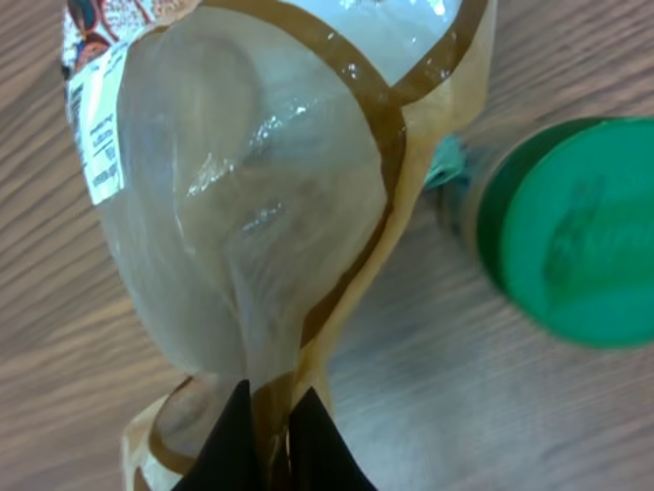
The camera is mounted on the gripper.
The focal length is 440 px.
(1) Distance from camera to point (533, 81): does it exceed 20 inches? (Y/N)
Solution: N.
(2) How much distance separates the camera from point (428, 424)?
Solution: 9.4 inches.
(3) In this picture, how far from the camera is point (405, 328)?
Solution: 8.9 inches.
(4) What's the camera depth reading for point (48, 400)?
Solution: 9.5 inches.
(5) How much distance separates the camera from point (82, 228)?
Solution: 8.5 inches.
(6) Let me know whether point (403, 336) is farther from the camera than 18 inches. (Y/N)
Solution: N.
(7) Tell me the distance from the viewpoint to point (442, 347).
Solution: 9.0 inches.
